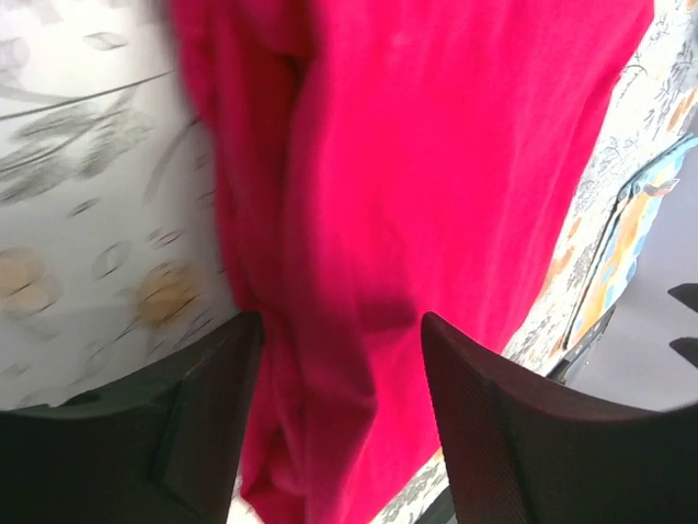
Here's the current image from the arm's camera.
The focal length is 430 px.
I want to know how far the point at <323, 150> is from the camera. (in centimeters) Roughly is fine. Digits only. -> 10
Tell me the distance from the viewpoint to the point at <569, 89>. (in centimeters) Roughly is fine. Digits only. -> 18
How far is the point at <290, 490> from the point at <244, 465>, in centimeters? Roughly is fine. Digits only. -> 2
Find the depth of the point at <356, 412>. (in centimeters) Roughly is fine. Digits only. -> 14
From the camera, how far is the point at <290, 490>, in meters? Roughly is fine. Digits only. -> 0.17
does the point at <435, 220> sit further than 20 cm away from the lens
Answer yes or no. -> No
